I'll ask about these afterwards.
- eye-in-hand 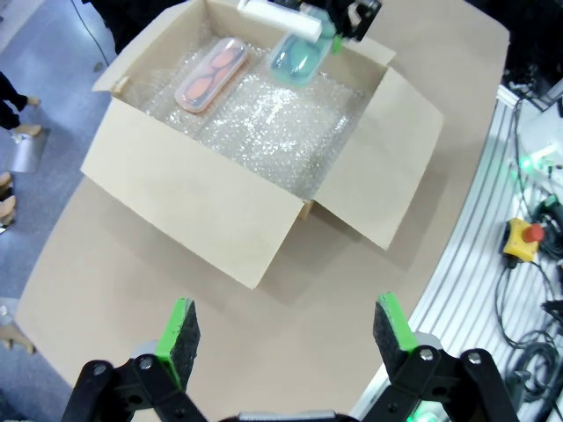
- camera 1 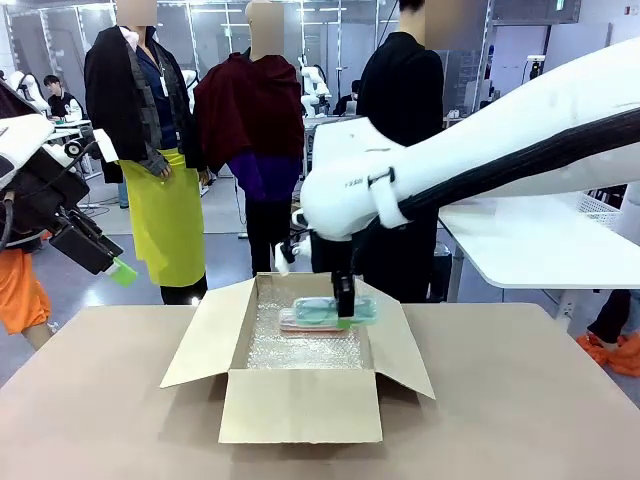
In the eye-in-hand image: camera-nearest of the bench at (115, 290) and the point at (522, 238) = the bench at (115, 290)
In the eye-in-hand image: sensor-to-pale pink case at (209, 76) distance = 51.5cm
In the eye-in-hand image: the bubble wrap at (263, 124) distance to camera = 51.4cm
